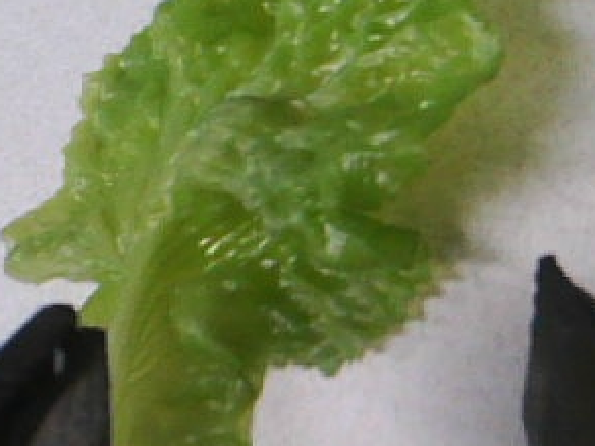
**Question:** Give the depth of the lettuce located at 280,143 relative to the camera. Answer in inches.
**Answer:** 7.0 inches.

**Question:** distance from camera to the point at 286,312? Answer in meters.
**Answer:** 0.197 meters.

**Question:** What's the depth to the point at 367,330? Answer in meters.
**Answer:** 0.188 meters.

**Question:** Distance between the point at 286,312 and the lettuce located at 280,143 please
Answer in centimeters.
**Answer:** 3.7 centimeters.

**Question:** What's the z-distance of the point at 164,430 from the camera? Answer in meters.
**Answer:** 0.197 meters.

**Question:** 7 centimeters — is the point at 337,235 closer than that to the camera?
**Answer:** No.

